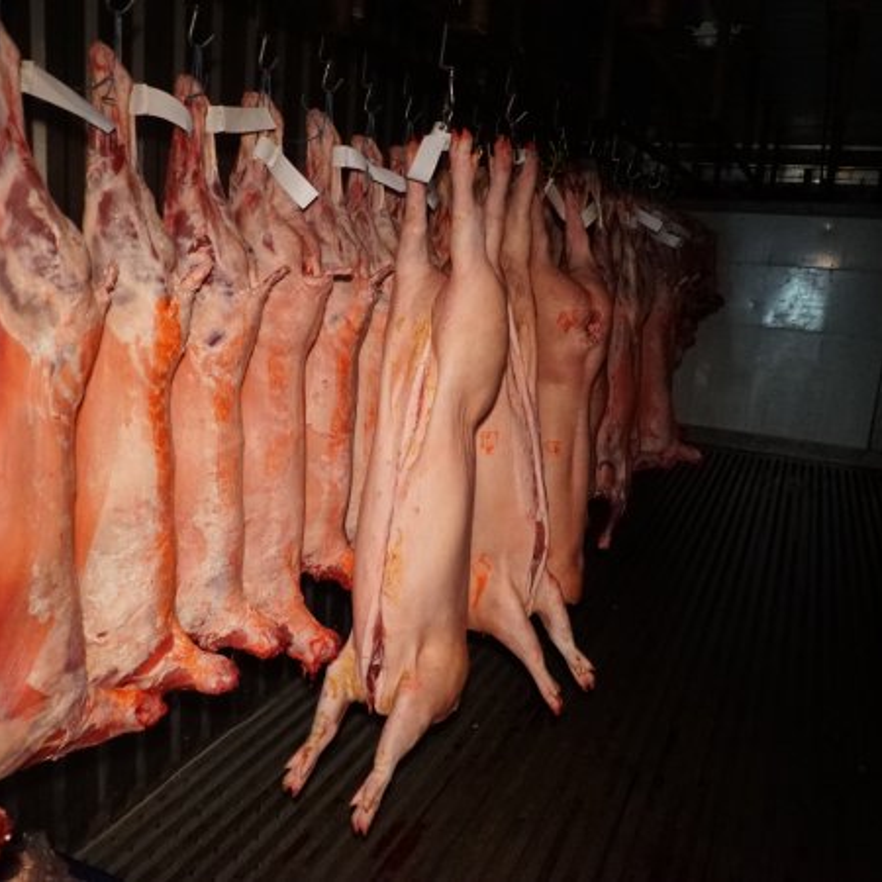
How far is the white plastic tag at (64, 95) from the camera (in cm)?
143.8
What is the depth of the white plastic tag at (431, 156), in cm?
208.2
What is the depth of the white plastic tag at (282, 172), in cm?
202.5
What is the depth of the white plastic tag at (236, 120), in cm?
189.3
